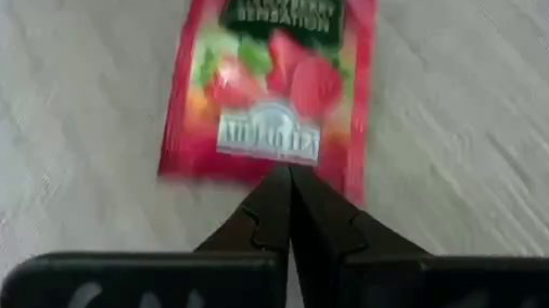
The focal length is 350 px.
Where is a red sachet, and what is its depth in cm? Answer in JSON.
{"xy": [267, 107], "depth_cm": 10.4}
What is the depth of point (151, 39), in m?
0.123
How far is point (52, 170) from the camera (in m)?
0.103
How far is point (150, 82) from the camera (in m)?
0.117
